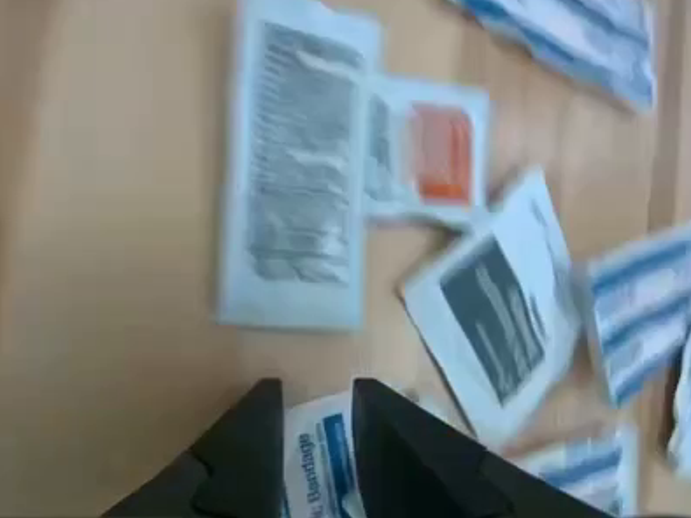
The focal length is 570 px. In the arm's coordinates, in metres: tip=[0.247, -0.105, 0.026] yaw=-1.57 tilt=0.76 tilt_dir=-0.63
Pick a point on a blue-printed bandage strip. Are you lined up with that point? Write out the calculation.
Blue-printed bandage strip: pixel (316, 513)
Where the gripper would land if it went straight down: (304, 409)
Offset right in the image ≈ 0.006 m
Offset up in the image ≈ -0.020 m
Image right, in the arm's axes = (cos(yaw), sin(yaw)) = (cos(-1.57), sin(-1.57)) = (0.001, -1.000)
Image up, in the arm's axes = (-sin(yaw), cos(yaw)) = (1.000, 0.001)
Move = offset right · image right + offset up · image up = 0.006 · (0.001, -1.000) + (-0.020) · (1.000, 0.001) = (-0.020, -0.006) m
Goal = tip + move = (0.247, -0.105) + (-0.020, -0.006) = (0.227, -0.111) m
Distance to move = √((-0.020)² + (-0.006)²) = 0.021 m
Lined up (within 0.02 m)? 0.021 ≥ 0.02, so no
